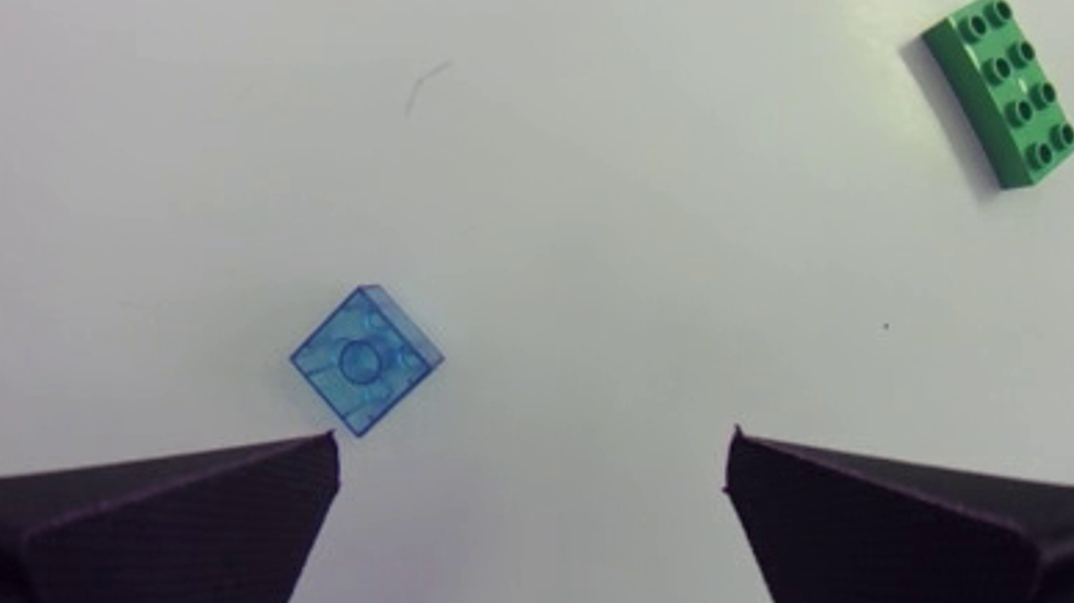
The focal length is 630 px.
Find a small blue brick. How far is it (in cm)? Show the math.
Pixel: (366, 358)
Endpoints: (321, 397), (407, 318)
Span in the image = sqrt((407 - 321)**2 + (397 - 318)**2) = 117 px
Real span ~ 3.4 cm
Distance = focal length * real span / span in the image = 630 * 3.4 / 117 = 18.3 cm
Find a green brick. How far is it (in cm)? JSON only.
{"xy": [1000, 89], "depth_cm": 15.6}
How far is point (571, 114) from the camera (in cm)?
18.5
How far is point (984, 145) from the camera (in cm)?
17.3
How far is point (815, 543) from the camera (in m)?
0.079
